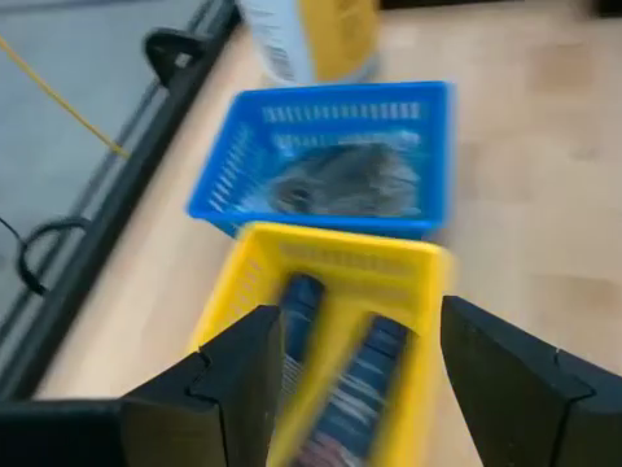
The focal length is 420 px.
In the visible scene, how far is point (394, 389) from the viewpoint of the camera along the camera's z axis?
0.206 m

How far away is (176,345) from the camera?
261 millimetres

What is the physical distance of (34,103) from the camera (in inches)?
78.56

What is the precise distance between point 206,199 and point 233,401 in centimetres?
20.1

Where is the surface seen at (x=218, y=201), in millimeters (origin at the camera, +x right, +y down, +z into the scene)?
(-57, -19, 261)

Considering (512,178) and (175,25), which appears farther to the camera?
(175,25)

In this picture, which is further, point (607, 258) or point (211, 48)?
point (211, 48)

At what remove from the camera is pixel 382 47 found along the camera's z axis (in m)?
0.368

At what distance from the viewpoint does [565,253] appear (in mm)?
232

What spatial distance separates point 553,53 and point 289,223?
25.4 cm

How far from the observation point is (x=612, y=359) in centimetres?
19.8

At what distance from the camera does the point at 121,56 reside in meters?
2.044

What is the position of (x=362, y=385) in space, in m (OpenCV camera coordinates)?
(0.025, 0.075, 0.204)

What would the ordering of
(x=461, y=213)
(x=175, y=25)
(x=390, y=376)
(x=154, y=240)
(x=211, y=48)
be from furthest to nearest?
(x=175, y=25) > (x=211, y=48) > (x=154, y=240) > (x=461, y=213) > (x=390, y=376)

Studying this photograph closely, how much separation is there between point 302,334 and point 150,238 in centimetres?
15.5

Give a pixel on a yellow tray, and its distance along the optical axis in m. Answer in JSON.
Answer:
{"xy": [331, 280], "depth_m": 0.244}

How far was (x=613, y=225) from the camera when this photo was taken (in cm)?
23.4

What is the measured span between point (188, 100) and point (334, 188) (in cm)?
20.6
